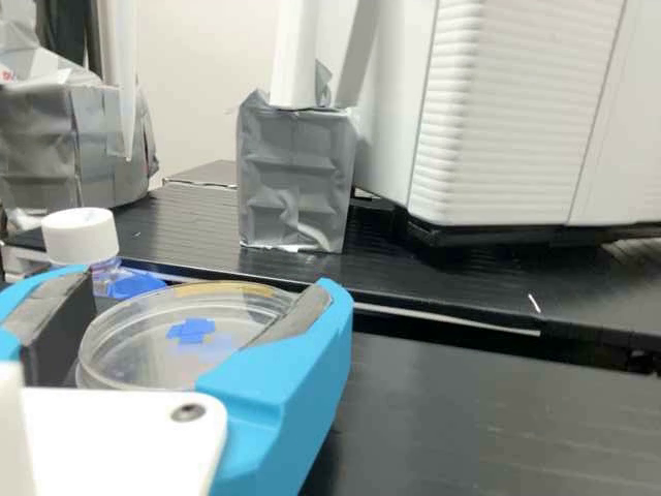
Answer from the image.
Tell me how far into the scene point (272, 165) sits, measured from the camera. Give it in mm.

Its depth is about 345 mm.

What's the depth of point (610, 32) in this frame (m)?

It's about 0.321 m away.

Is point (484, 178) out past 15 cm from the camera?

Yes.

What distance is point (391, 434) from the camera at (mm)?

The camera is 178 mm from point (391, 434).

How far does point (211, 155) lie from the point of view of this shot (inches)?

Approximately 36.5 in.

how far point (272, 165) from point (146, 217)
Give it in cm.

Roughly 14.5 cm in a straight line.

